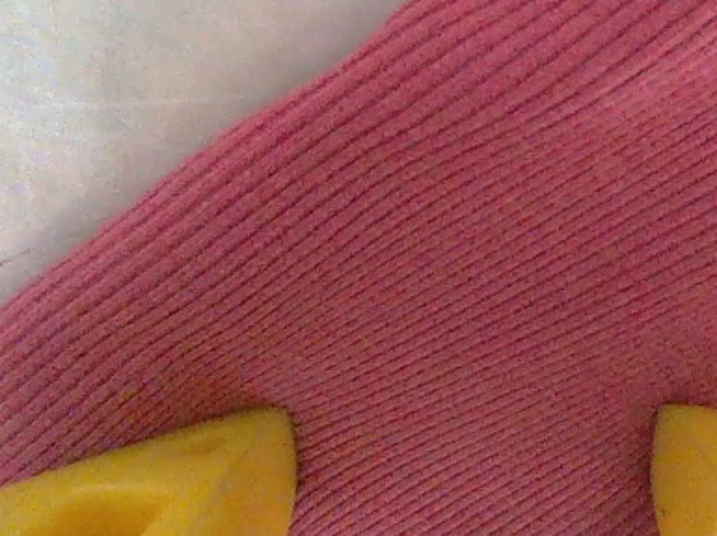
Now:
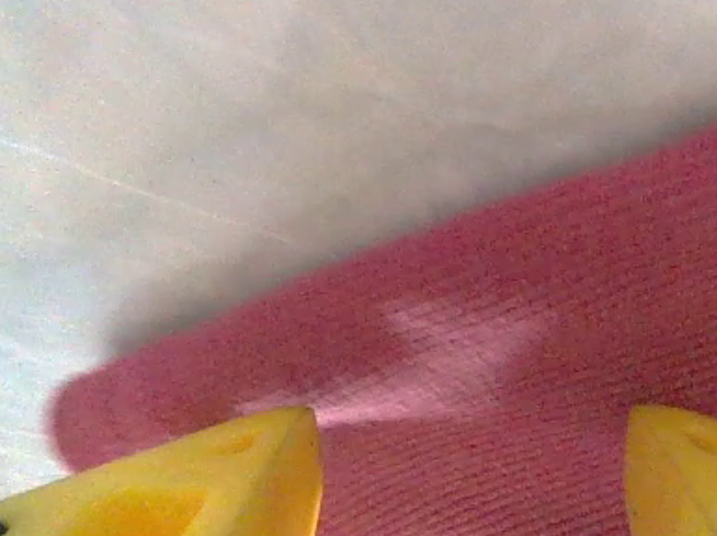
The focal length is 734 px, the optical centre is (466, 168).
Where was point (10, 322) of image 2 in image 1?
out of view
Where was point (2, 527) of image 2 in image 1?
on the gripper
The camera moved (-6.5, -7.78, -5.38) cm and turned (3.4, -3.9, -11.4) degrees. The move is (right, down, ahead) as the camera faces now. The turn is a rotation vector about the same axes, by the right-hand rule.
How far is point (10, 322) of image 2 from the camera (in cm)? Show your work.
In image 1: out of view, so can't triangulate
Depth ≈ 10.5 cm
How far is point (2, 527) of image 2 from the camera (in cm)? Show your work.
In image 1: it moves with the camera, so can't triangulate
Depth ≈ 6.3 cm
